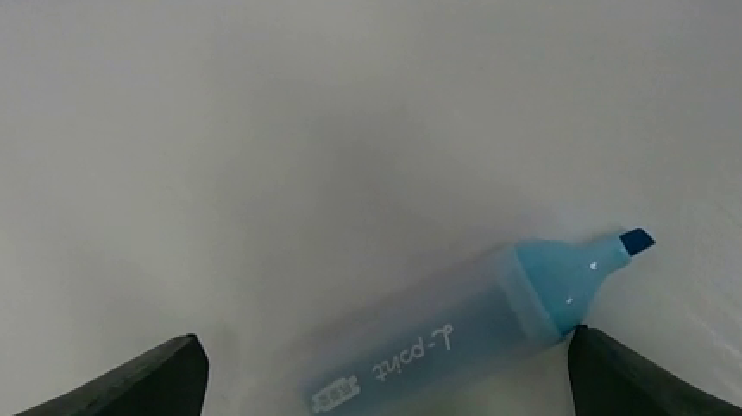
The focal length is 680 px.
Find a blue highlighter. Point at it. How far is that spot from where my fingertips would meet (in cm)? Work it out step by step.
Where the fingertips would meet: at (386, 347), depth ≈ 14.9 cm
Blue highlighter: at (504, 306), depth ≈ 14.9 cm
Ahead = object depth − fingertip depth = 14.9 − 14.9 = 0.0 cm
Right of the fingertips ≈ 2.6 cm
Down from the fingertips ≈ -0.9 cm
Straight-line distance = √(ahead² + right² + down²) = √(0.0² + 2.6² + (-0.9)²) = 2.8 cm
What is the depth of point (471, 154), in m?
0.157
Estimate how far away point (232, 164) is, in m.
0.178
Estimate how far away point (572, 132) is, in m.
0.150
